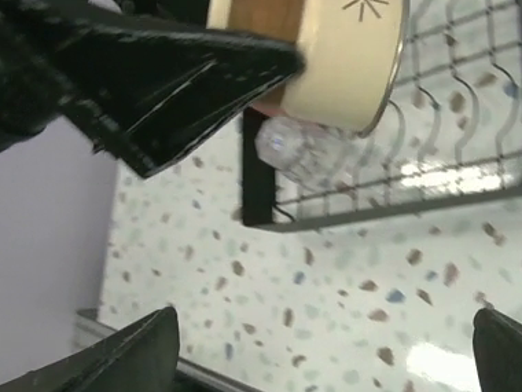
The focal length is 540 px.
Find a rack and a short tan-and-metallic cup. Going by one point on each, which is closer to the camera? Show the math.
Rack: at (458, 135), depth ~ 48.5 cm
Short tan-and-metallic cup: at (344, 18), depth ~ 22.2 cm
Depths: 22.2 < 48.5
Closer: short tan-and-metallic cup
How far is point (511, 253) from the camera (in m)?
0.450
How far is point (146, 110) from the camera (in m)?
0.220
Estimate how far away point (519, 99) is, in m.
0.454
